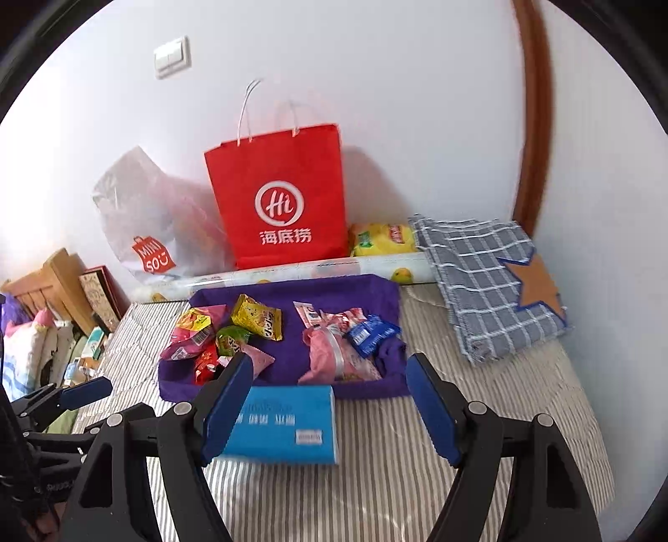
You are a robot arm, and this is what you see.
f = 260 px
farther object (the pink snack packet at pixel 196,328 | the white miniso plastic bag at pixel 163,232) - the white miniso plastic bag
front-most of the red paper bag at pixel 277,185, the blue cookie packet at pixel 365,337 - the blue cookie packet
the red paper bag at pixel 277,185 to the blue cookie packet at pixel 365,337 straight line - 28 centimeters
